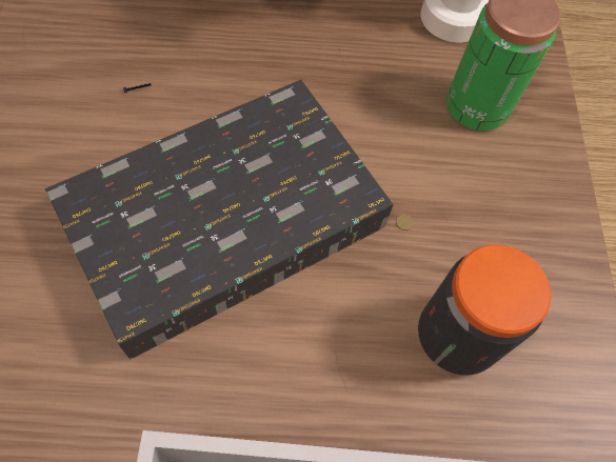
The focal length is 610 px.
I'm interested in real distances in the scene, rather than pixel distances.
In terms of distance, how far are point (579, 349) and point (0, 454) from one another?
1.834ft

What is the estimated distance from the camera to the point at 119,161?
62.1 centimetres

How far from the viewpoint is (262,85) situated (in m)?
0.743

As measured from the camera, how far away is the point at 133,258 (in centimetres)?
57.3

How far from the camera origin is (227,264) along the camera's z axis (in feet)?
1.889

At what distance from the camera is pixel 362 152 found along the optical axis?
70.7 centimetres

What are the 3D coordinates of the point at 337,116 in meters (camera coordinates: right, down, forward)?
(0.035, -0.137, 0.729)

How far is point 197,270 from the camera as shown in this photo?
57.1 centimetres

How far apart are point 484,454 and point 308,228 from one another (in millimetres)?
268

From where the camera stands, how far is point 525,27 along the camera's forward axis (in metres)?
0.600

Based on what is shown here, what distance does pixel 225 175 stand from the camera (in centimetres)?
62.1

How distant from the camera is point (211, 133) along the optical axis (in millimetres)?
644

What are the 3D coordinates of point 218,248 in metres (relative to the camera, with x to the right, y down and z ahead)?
(-0.086, 0.017, 0.583)

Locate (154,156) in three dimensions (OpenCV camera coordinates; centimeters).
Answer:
(-15.9, -7.7, 62.6)

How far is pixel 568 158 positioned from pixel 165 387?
520 mm
